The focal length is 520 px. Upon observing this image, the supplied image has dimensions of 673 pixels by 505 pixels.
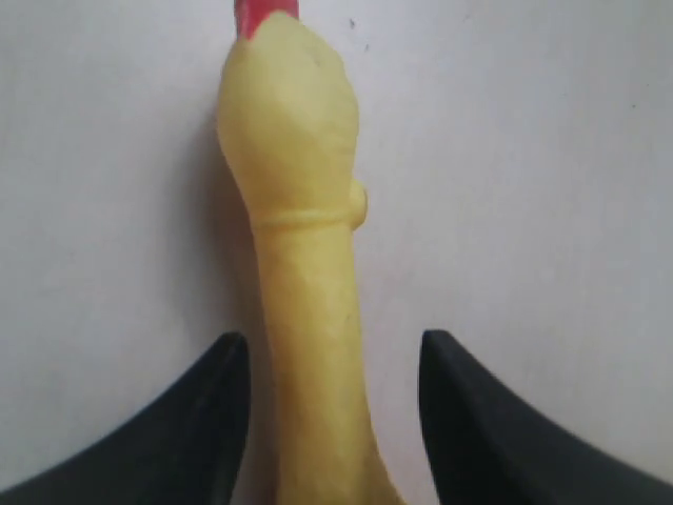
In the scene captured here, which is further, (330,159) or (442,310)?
(442,310)

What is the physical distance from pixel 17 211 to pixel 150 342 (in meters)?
0.049

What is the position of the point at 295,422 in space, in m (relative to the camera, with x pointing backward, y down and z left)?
(-0.121, 0.039, 0.009)

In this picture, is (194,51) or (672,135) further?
(672,135)

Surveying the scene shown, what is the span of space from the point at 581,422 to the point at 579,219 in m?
0.076

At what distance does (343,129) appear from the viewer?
128 millimetres

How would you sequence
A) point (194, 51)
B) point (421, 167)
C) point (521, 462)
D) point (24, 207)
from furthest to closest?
point (421, 167) → point (194, 51) → point (24, 207) → point (521, 462)

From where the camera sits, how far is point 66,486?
6.4 cm

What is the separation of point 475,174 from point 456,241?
28 mm

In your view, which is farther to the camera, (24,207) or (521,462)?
(24,207)

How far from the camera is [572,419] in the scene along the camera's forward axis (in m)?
0.190

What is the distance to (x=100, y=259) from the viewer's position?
14.4cm

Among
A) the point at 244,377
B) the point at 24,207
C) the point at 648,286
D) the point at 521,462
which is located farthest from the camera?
the point at 648,286

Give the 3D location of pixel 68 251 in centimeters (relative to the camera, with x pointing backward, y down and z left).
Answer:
(-14.2, 0.0, 7.3)

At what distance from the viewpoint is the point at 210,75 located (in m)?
0.162

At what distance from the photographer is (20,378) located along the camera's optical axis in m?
0.134

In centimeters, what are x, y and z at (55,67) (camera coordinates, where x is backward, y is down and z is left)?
(-14.7, -5.3, 8.0)

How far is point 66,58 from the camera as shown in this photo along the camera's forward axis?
0.488ft

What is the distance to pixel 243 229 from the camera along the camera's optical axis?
0.522 feet

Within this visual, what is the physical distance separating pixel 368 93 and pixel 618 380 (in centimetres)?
14.2

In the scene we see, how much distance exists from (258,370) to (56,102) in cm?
9.6

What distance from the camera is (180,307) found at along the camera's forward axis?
150mm

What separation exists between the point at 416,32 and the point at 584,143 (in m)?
0.083
